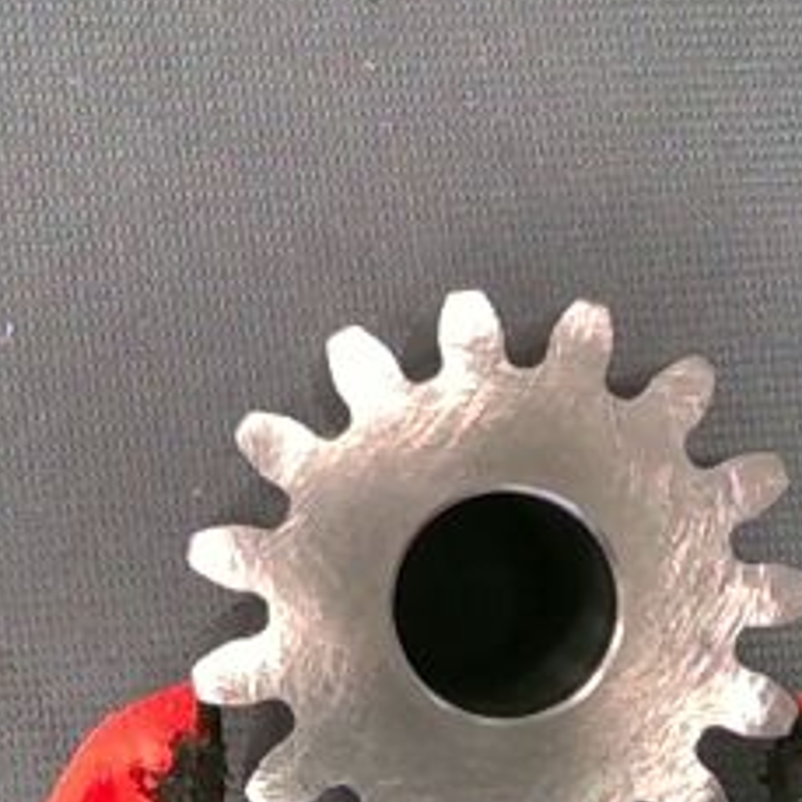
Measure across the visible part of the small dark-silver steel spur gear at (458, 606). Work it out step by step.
Physical span ≈ 3.7 cm
Endpoints: (226, 585), (738, 633)
Span in pixels = sqrt((738 - 226)^2 + (633 - 585)^2) = 514 px
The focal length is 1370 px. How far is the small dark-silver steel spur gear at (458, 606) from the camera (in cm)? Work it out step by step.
Depth = focal length * physical span / span in pixels = 1370 * 3.7 / 514 = 9.9 cm
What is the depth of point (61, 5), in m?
0.109
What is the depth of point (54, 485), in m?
0.107
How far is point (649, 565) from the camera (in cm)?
9.8
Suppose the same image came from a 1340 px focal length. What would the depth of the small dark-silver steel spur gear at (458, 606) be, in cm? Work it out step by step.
Depth = focal length * physical span / span in pixels = 1340 * 3.7 / 514 = 9.6 cm
